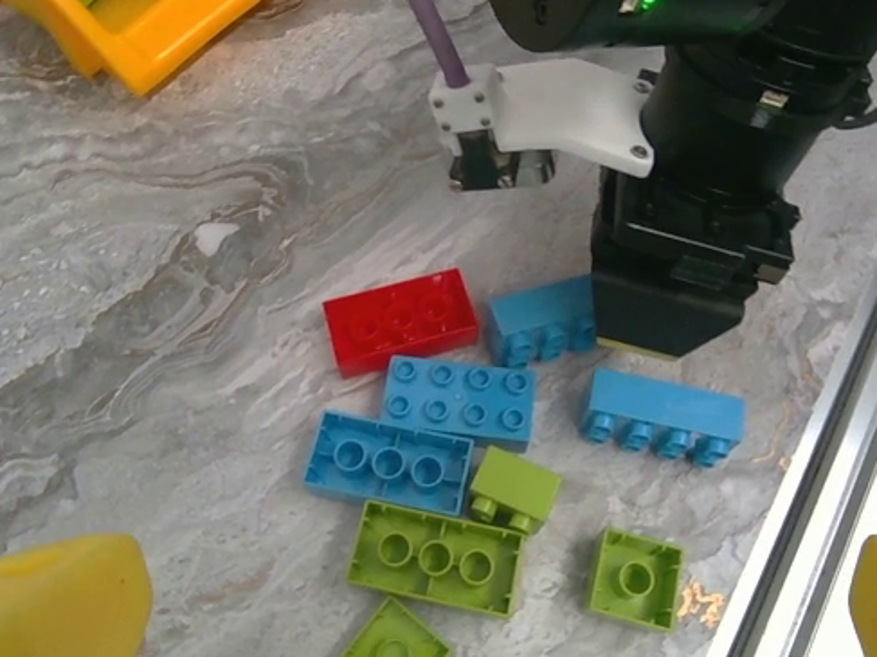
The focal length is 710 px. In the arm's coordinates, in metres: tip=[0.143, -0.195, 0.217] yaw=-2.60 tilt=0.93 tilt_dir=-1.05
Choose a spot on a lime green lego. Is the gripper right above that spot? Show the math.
Lime green lego: pixel (512, 490)
Going straight down, the gripper lands at: (484, 646)
Gap right in the image ≈ 0.010 m
Gap up in the image ≈ 0.053 m
Image right, in the arm's axes = (cos(yaw), sin(yaw)) = (cos(-2.60), sin(-2.60)) = (-0.857, -0.516)
Image up, in the arm's axes = (-sin(yaw), cos(yaw)) = (0.516, -0.857)
Move = gap right * image right + gap up * image up = 0.010 * (-0.857, -0.516) + 0.053 * (0.516, -0.857) = (0.019, -0.051) m
Goal = tip + move = (0.143, -0.195) + (0.019, -0.051) = (0.162, -0.246) m
Length of the move = sqrt(0.019^2 + (-0.051)^2) = 0.054 m
Lined up (within 0.02 m)? 0.054 >= 0.02, so no
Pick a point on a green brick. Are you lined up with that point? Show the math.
Green brick: pixel (413, 553)
Going straight down, the gripper lands at: (484, 646)
Gap right in the image ≈ -0.028 m
Gap up in the image ≈ 0.032 m
Image right, in the arm's axes = (cos(yaw), sin(yaw)) = (cos(-2.60), sin(-2.60)) = (-0.857, -0.516)
Image up, in the arm's axes = (-sin(yaw), cos(yaw)) = (0.516, -0.857)
Move = gap right * image right + gap up * image up = -0.028 * (-0.857, -0.516) + 0.032 * (0.516, -0.857) = (0.041, -0.013) m
Goal = tip + move = (0.143, -0.195) + (0.041, -0.013) = (0.184, -0.208) m
Length of the move = sqrt(0.041^2 + (-0.013)^2) = 0.043 m
Lined up (within 0.02 m)? 0.043 >= 0.02, so no
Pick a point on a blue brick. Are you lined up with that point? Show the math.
Blue brick: pixel (364, 458)
Going straight down, the gripper lands at: (484, 646)
Gap right in the image ≈ -0.048 m
Gap up in the image ≈ 0.069 m
Image right, in the arm's axes = (cos(yaw), sin(yaw)) = (cos(-2.60), sin(-2.60)) = (-0.857, -0.516)
Image up, in the arm's axes = (-sin(yaw), cos(yaw)) = (0.516, -0.857)
Move = gap right * image right + gap up * image up = -0.048 * (-0.857, -0.516) + 0.069 * (0.516, -0.857) = (0.077, -0.034) m
Goal = tip + move = (0.143, -0.195) + (0.077, -0.034) = (0.220, -0.229) m
Length of the move = sqrt(0.077^2 + (-0.034)^2) = 0.084 m
Lined up (within 0.02 m)? 0.084 >= 0.02, so no
